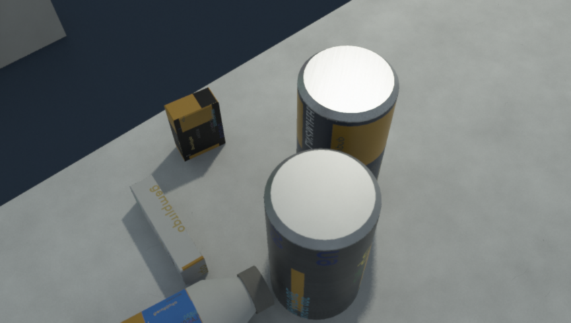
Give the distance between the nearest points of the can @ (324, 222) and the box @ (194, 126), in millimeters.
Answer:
about 111 millimetres
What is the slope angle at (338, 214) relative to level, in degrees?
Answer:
about 0°
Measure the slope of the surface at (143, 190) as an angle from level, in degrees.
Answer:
about 0°
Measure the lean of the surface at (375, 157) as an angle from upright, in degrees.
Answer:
about 0°
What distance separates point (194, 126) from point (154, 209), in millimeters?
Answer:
about 74 millimetres
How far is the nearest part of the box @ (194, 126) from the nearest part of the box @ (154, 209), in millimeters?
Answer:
about 34 millimetres
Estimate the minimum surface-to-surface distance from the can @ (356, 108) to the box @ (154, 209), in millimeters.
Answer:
about 94 millimetres
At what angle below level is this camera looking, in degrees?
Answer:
about 56°
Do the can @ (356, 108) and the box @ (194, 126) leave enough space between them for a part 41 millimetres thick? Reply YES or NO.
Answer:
YES
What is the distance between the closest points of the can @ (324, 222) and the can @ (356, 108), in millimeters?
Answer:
about 22 millimetres
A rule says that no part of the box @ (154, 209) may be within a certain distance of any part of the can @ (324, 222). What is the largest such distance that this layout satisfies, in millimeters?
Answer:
about 46 millimetres
